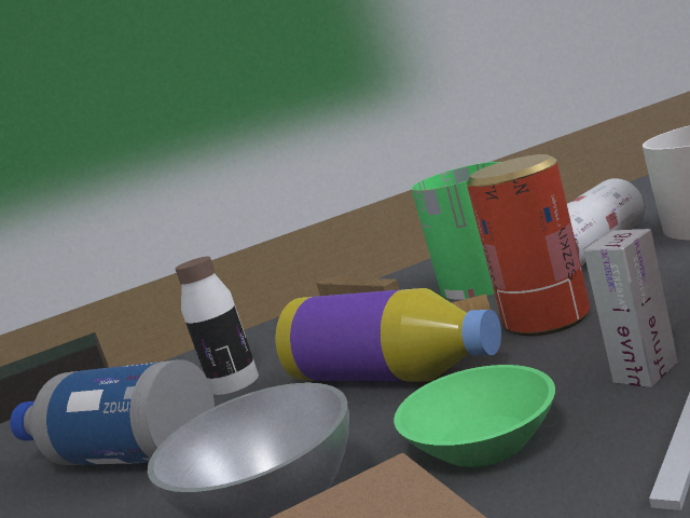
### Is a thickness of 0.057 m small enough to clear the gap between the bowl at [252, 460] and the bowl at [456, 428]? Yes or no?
No.

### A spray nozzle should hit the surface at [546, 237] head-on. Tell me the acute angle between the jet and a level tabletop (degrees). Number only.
0

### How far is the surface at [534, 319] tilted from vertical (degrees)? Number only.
0

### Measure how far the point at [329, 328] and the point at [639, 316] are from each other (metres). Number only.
0.212

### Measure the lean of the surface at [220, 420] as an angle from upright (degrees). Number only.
14

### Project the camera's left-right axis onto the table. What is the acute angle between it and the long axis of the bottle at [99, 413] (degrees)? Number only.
25

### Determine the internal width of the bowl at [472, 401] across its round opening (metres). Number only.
0.084

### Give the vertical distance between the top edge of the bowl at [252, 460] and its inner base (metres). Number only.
0.050

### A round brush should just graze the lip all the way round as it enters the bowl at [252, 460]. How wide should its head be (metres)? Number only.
0.104

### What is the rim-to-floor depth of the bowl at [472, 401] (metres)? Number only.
0.023

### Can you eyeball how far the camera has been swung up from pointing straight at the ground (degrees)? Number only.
77

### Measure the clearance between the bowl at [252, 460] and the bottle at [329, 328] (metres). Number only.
0.082

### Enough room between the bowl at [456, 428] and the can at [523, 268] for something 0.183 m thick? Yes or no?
No.

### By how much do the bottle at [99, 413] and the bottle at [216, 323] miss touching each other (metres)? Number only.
0.058

